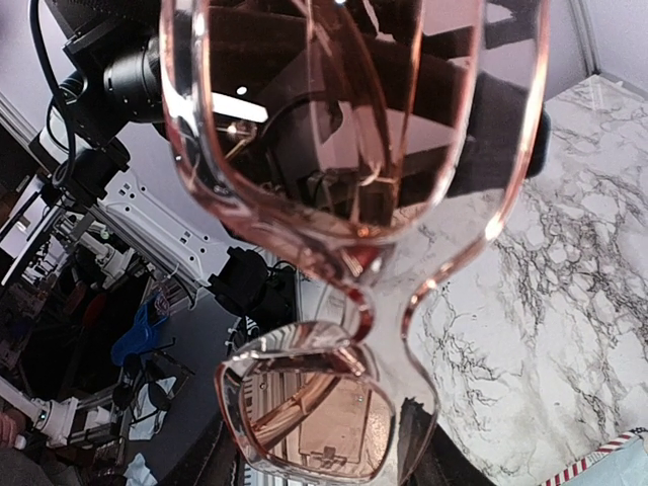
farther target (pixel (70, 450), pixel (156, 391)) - pixel (70, 450)
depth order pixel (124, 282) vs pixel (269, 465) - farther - pixel (124, 282)
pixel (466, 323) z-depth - 0.38 meters
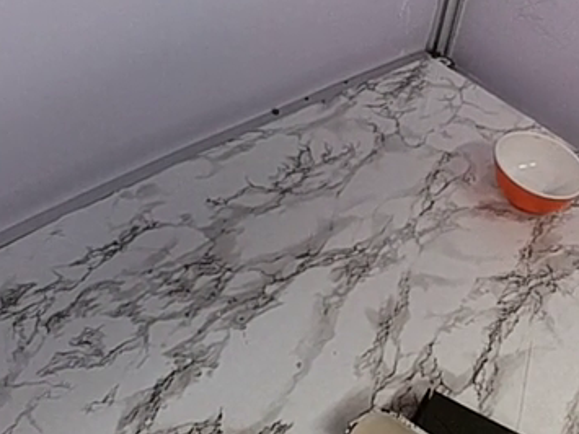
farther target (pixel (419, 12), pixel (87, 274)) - pixel (419, 12)
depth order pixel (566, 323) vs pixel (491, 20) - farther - pixel (491, 20)
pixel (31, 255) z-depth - 0.52 meters
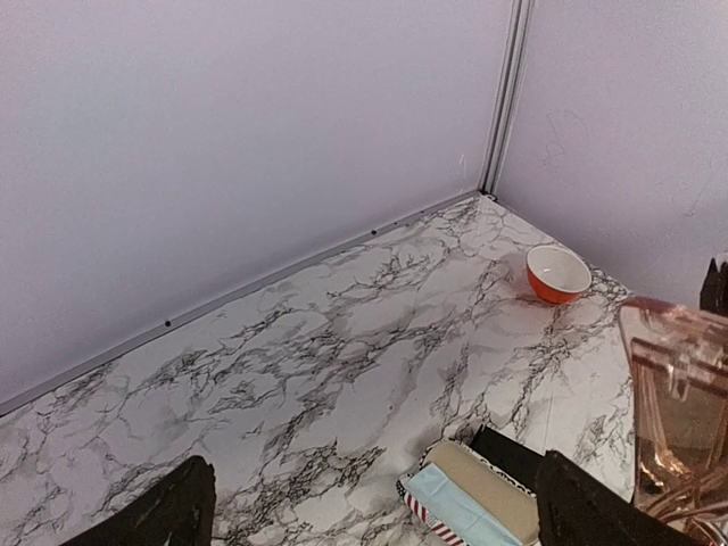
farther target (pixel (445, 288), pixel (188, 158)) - pixel (445, 288)
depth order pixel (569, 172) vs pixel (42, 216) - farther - pixel (569, 172)
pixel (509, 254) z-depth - 0.69 meters
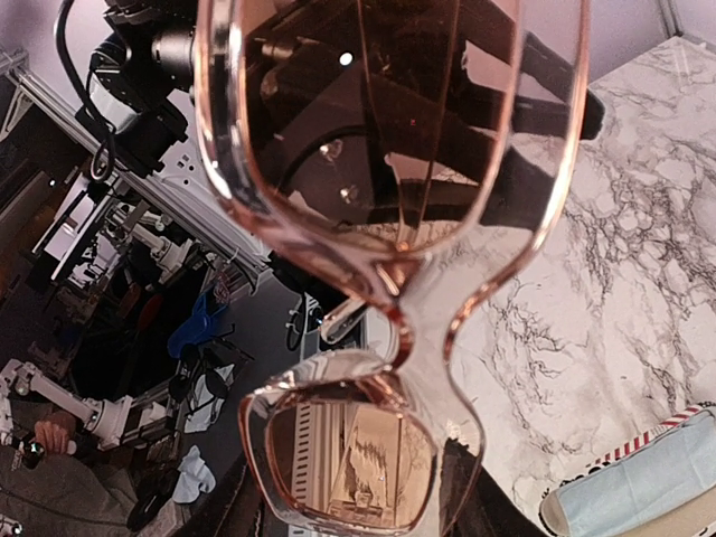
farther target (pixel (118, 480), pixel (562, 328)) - pixel (118, 480)
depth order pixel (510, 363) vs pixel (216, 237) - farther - pixel (216, 237)
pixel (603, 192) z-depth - 0.39 meters
